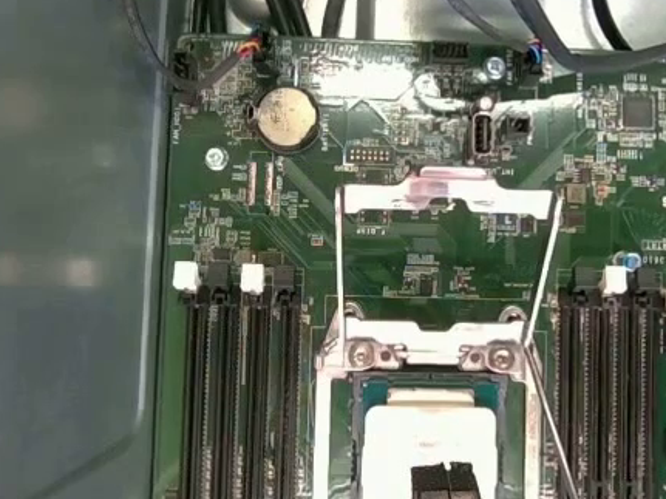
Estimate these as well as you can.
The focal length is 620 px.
### In a frame centered on the round coin battery located at [286, 116] with image x pointing right, is the x coordinate of the cpu positive or negative?
A) positive B) negative
A

### With the origin at the cpu and x increasing to the left in the image, is the round coin battery located at [286, 116]'s x coordinate positive or negative?
A) positive B) negative
A

### Reading the image from its top edge downward, does the cpu come after the round coin battery located at [286, 116]?
A) yes B) no
A

